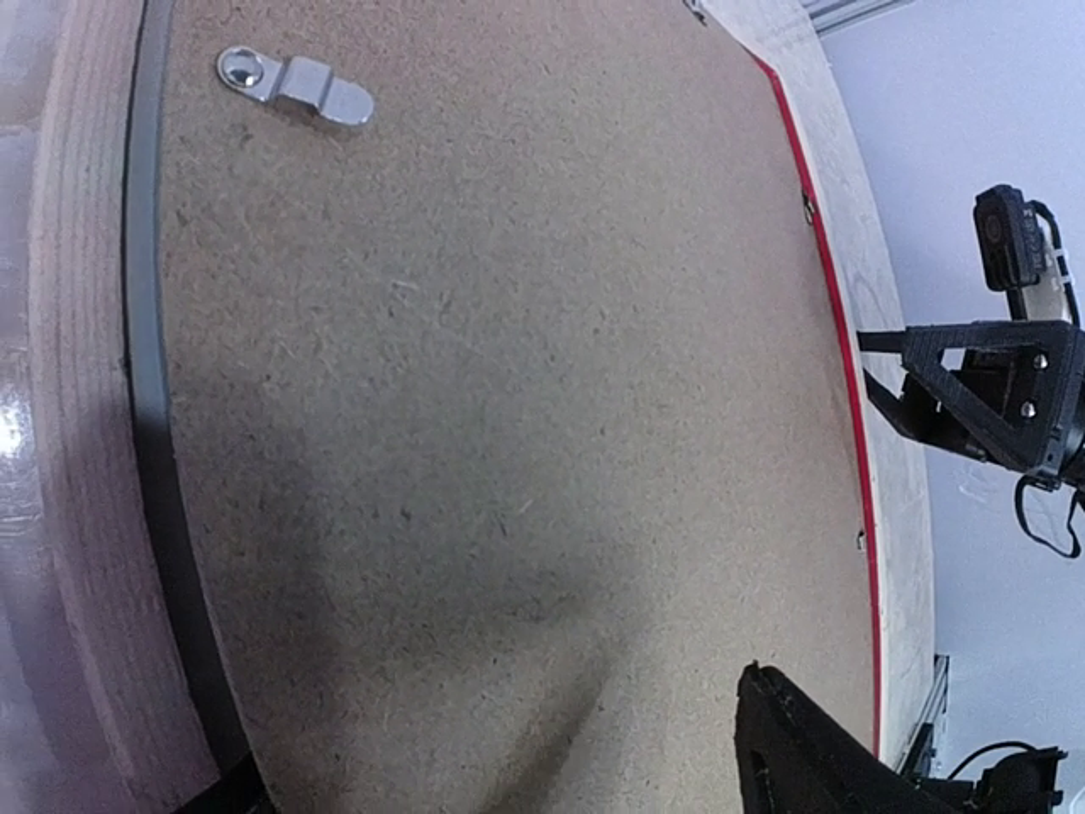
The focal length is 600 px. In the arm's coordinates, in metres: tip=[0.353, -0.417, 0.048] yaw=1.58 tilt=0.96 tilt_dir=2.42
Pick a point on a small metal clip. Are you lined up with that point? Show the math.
Small metal clip: pixel (255, 75)
Spot straight below the gripper: (485, 685)
Offset right in the picture ≈ -0.057 m
Offset up in the picture ≈ 0.110 m
Picture right, in the arm's axes = (cos(yaw), sin(yaw)) = (cos(1.58), sin(1.58)) = (-0.009, 1.000)
Picture up, in the arm's axes = (-sin(yaw), cos(yaw)) = (-1.000, -0.009)
Move = offset right × picture right + offset up × picture up = -0.057 × (-0.009, 1.000) + 0.110 × (-1.000, -0.009) = (-0.109, -0.058) m
Target = tip + move = (0.353, -0.417) + (-0.109, -0.058) = (0.244, -0.475) m
Distance to move = √((-0.109)² + (-0.058)²) = 0.123 m
Lined up (within 0.02 m)? 0.123 ≥ 0.02, so no
